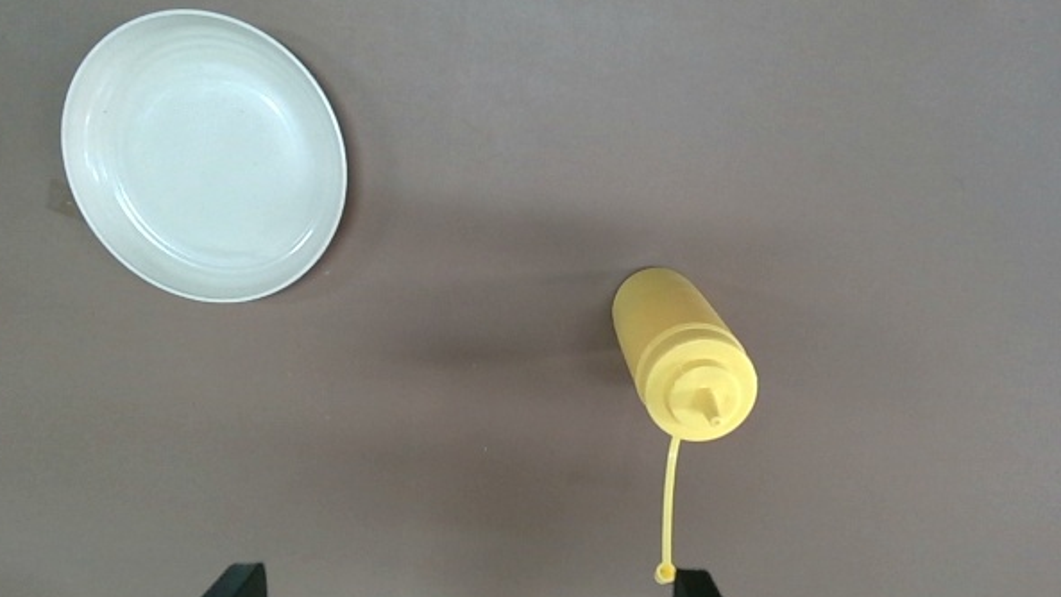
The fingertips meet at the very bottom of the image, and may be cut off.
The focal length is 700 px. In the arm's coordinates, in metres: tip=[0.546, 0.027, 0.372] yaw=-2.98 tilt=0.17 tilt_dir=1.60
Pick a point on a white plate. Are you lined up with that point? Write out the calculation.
White plate: pixel (204, 156)
Spot straight below the gripper: (512, 272)
Gap right in the image ≈ -0.221 m
Gap up in the image ≈ 0.088 m
Image right, in the arm's axes = (cos(yaw), sin(yaw)) = (cos(-2.98), sin(-2.98)) = (-0.987, -0.161)
Image up, in the arm's axes = (-sin(yaw), cos(yaw)) = (0.161, -0.987)
Move = gap right × image right + gap up × image up = -0.221 × (-0.987, -0.161) + 0.088 × (0.161, -0.987) = (0.232, -0.051) m
New position = tip + move = (0.546, 0.027) + (0.232, -0.051) = (0.778, -0.024) m
Length of the move = √(0.232² + (-0.051)²) = 0.238 m
Lined up (within 0.02 m)? 0.238 ≥ 0.02, so no
